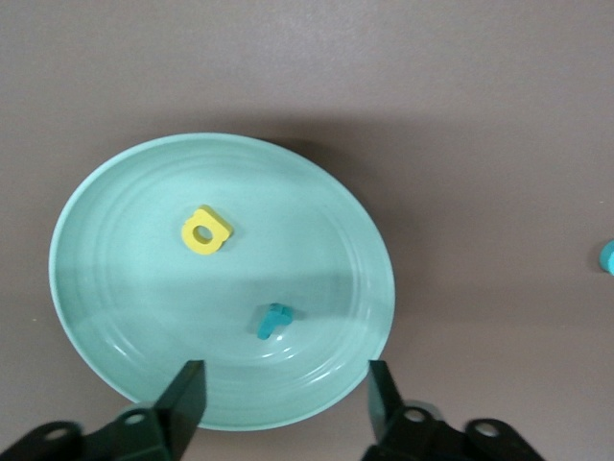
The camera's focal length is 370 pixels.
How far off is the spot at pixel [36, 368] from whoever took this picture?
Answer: About 26.8 cm
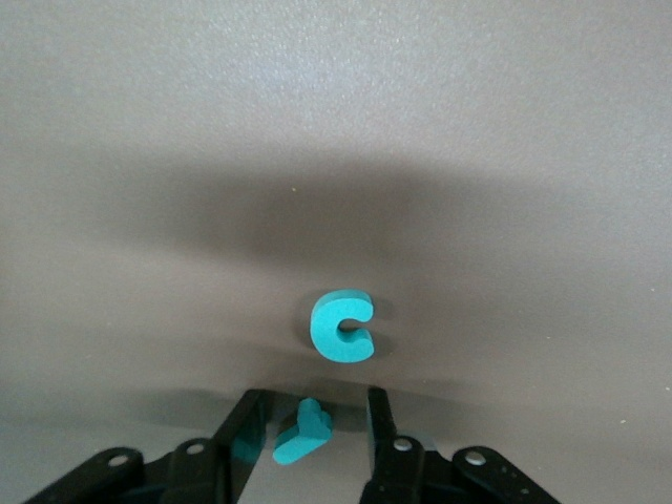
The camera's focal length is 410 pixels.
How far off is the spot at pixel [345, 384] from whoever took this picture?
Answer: About 15.2 cm
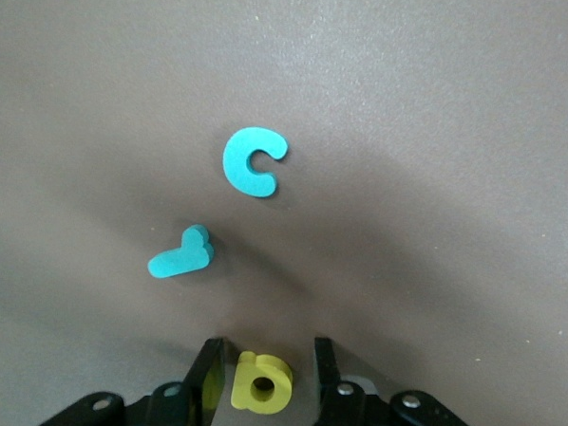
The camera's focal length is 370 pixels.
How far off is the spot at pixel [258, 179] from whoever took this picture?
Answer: About 13.3 cm
